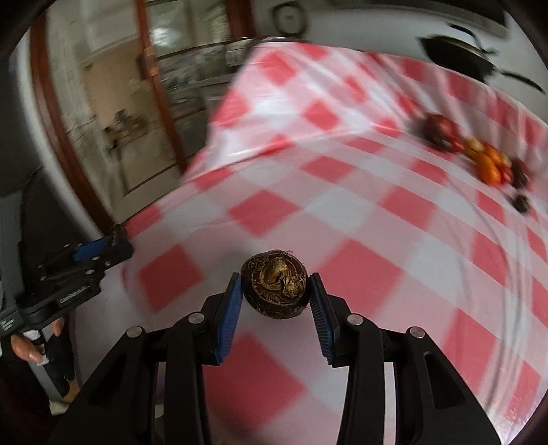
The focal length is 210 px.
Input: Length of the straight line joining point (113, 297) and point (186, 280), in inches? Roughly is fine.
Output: 3 in
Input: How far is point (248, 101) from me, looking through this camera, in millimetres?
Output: 266 mm
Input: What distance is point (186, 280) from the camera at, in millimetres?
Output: 161 mm
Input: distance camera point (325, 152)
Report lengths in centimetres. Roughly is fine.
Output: 29 cm
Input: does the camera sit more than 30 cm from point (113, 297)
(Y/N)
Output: N
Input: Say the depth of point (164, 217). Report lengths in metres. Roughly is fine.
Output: 0.23 m
